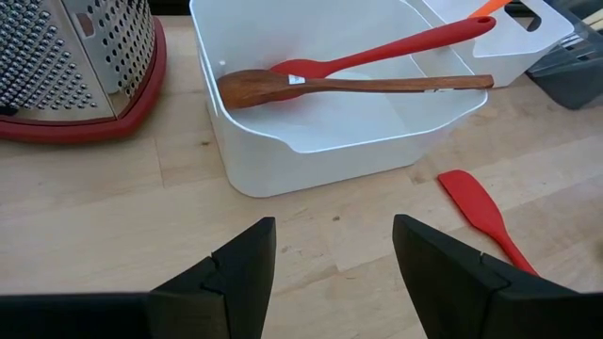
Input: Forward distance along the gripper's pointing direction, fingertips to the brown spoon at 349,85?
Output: Approx. 15.2 centimetres.
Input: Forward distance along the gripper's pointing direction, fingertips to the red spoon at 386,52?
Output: Approx. 15.9 centimetres.
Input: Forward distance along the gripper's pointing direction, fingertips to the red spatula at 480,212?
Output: Approx. 13.9 centimetres.
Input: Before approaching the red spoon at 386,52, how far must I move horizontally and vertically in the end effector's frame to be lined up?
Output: The in-plane displacement from the gripper axis to the red spoon at 386,52 amounts to 5.4 centimetres to the right and 6.3 centimetres up.
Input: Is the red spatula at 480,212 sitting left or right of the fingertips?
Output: Pretty sure it's right.
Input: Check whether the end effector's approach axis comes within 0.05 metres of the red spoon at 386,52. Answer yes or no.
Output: No.
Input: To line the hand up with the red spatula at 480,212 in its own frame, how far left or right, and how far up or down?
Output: It's 14.3 centimetres to the right and 6.7 centimetres down.
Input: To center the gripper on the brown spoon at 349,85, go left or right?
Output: The answer is right.
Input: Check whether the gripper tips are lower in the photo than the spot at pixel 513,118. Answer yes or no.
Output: Yes.
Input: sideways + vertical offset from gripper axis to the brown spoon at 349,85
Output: Aligning the claw with the brown spoon at 349,85 in the tool frame takes 2.5 centimetres to the right and 3.8 centimetres up.
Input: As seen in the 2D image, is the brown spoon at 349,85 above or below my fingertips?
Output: The brown spoon at 349,85 appears above the fingertips in the 2D image.
